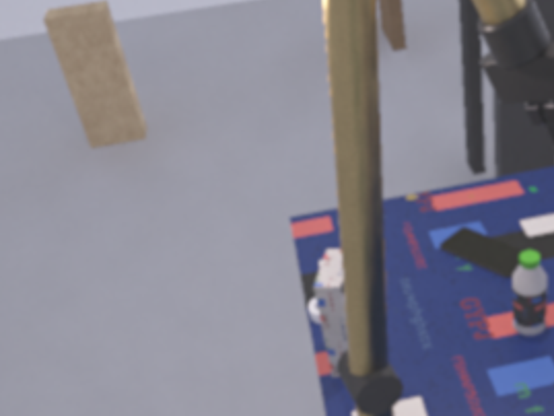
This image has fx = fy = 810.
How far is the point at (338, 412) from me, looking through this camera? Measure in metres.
1.167 m.
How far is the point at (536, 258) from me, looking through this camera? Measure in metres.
1.166 m.
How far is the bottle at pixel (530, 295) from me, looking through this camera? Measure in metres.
1.180 m.
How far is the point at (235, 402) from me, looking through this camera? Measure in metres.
2.510 m.
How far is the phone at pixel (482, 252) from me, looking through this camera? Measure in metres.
1.406 m.
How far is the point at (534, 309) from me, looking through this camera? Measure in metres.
1.194 m.
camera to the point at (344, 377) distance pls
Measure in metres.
Maybe 0.992 m.
